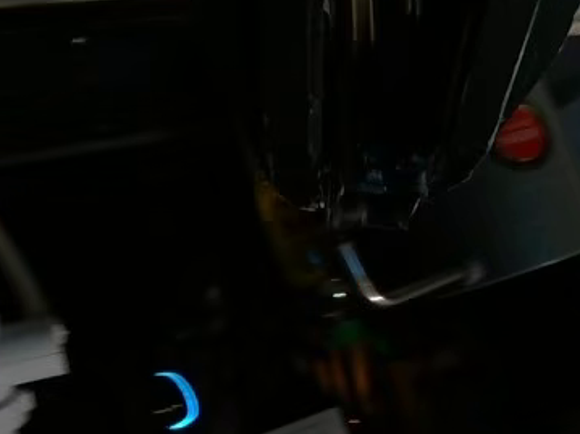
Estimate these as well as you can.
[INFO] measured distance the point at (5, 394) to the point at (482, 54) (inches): 10.4
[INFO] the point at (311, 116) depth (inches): 3.1
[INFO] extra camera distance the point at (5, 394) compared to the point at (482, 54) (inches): 7.9
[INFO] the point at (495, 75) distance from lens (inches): 2.9
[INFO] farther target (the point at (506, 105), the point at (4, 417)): point at (4, 417)
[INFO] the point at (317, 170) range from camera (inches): 3.5
